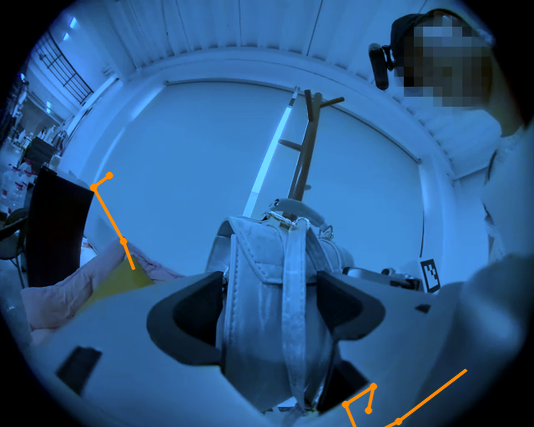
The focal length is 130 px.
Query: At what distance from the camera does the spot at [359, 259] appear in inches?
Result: 27.3
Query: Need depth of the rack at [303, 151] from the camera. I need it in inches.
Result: 11.3
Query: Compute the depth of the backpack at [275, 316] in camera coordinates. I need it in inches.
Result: 3.1
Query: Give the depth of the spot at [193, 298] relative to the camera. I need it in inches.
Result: 2.5
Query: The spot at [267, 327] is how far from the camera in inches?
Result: 3.0
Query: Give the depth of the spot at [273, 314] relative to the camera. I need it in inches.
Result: 3.2
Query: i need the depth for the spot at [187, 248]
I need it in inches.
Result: 24.7
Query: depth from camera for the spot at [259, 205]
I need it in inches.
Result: 27.7
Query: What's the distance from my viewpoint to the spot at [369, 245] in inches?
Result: 28.2
